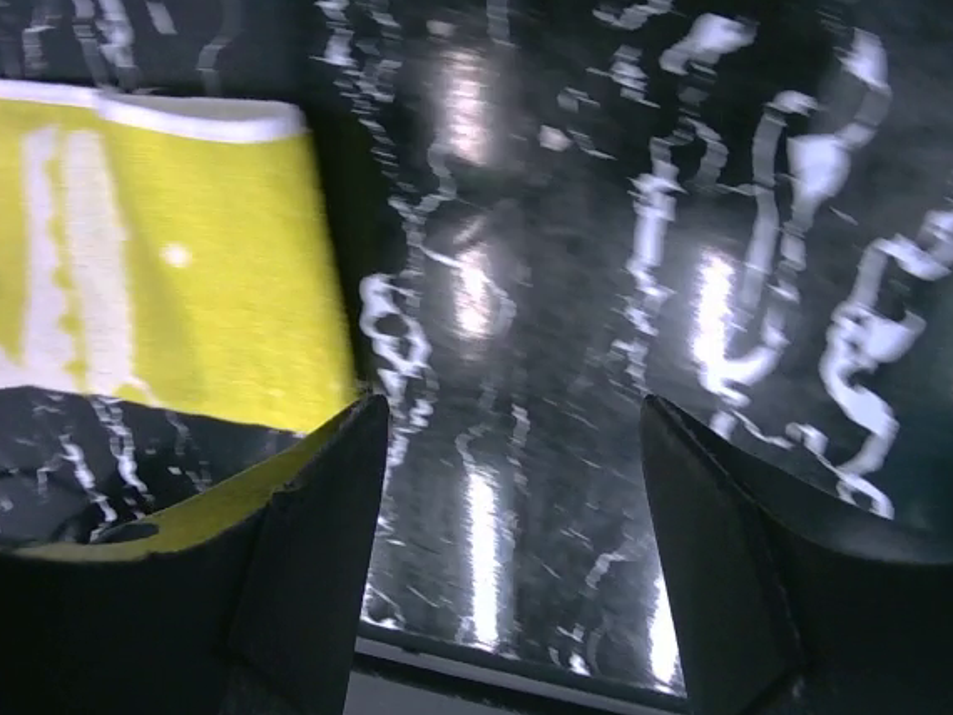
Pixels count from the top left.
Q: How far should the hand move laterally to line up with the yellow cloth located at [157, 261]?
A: 5.3 inches to the left.
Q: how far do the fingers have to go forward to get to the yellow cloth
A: 3.9 inches.
